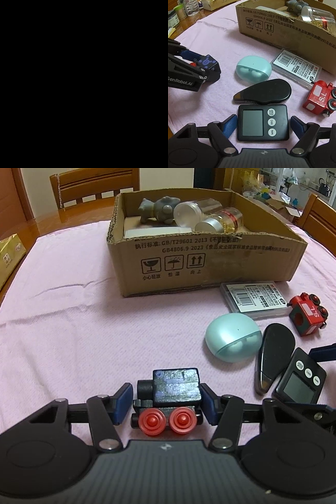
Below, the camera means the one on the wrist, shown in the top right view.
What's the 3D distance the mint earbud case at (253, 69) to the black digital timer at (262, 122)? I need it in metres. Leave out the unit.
0.081
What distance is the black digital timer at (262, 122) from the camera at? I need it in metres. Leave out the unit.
0.148
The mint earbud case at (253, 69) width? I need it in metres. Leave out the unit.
0.057
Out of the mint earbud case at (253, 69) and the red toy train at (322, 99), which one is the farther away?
mint earbud case
